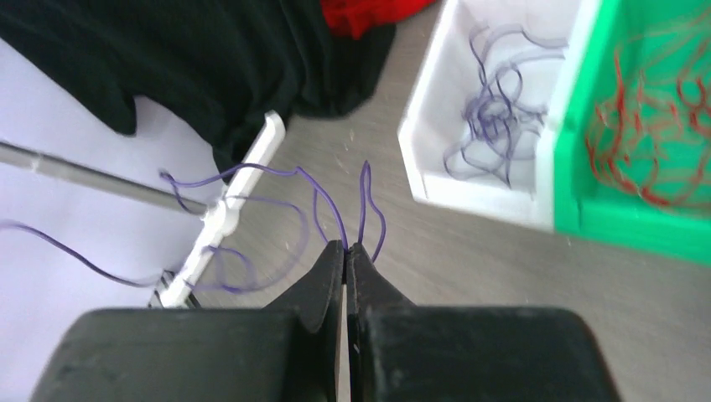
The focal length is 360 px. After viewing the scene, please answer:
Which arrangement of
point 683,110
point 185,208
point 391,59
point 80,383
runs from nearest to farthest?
point 80,383
point 683,110
point 391,59
point 185,208

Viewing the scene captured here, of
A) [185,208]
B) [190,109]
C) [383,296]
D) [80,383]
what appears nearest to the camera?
[80,383]

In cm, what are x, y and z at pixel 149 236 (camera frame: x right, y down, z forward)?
(-37.2, 5.7, 66.5)

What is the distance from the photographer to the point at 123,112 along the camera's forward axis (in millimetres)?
546

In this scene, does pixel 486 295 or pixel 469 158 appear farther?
pixel 469 158

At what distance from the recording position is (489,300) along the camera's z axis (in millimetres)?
292

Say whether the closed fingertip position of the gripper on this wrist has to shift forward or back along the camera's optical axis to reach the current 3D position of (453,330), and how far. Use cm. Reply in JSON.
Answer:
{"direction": "back", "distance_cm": 11.6}

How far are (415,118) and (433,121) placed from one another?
2.3 centimetres

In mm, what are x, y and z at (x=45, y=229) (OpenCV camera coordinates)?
(-471, 36, 553)

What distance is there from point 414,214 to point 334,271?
26.6 centimetres

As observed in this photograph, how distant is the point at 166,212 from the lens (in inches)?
26.44

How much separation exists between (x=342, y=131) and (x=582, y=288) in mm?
320

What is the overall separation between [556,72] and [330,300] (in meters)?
0.315

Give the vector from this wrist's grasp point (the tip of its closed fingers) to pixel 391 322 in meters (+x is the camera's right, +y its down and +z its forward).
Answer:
(0.007, -0.007, -0.116)

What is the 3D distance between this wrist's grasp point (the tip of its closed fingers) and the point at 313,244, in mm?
302

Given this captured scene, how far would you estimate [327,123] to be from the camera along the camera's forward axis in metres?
0.498

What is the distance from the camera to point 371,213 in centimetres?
40.1

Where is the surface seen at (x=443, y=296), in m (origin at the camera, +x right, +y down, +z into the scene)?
(0.082, 0.080, 0.319)

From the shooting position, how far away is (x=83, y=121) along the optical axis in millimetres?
541

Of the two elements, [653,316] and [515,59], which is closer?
[653,316]

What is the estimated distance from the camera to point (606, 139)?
0.752 ft

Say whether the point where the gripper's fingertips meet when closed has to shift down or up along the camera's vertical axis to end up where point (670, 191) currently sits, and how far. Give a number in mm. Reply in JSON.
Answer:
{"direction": "up", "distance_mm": 27}

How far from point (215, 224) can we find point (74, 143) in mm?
240

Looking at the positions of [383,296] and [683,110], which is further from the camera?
[683,110]

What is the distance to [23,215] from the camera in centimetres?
53.0

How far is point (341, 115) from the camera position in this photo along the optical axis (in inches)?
18.56

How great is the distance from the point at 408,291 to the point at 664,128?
229 millimetres
